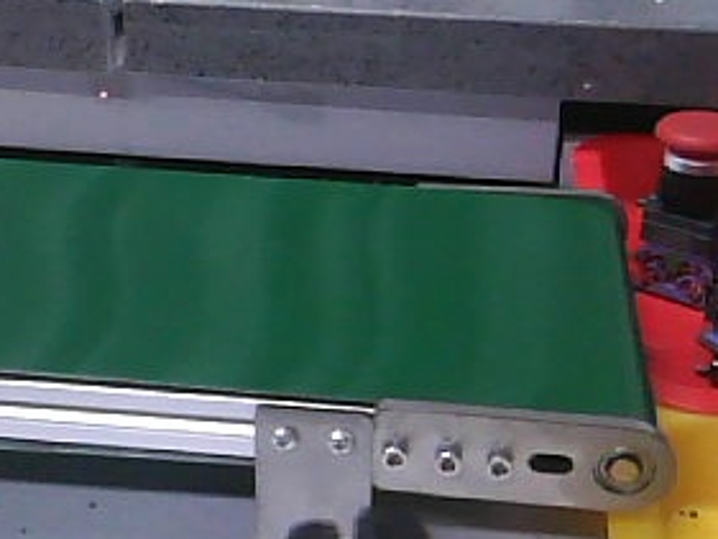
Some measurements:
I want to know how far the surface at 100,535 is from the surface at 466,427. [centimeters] 13.4 cm
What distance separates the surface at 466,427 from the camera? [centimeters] 34.1 cm
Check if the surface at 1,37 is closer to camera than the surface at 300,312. no
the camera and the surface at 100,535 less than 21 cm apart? no
